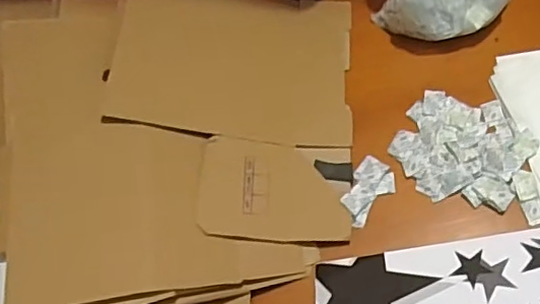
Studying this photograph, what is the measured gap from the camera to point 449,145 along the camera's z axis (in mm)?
745

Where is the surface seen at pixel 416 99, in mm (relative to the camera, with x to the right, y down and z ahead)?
(216, -78, 814)

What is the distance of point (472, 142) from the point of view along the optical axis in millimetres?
740

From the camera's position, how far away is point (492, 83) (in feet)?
2.583

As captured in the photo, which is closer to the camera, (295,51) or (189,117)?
(189,117)

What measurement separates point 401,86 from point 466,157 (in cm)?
15.9

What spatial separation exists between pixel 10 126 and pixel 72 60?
10.7cm

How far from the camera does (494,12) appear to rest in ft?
2.605

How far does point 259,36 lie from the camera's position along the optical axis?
877 millimetres

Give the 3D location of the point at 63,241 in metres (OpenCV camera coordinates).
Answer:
(-0.213, 0.098, 0.715)

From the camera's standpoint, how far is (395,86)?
0.833 meters

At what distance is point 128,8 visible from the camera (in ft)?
2.828

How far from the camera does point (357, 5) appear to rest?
0.915m

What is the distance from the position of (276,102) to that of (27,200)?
310mm

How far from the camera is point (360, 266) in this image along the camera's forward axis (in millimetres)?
615

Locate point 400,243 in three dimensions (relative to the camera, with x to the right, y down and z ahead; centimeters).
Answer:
(17.0, 11.9, 72.7)

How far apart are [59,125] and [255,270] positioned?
0.951 ft

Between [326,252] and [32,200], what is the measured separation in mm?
334

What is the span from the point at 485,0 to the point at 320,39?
0.848 ft
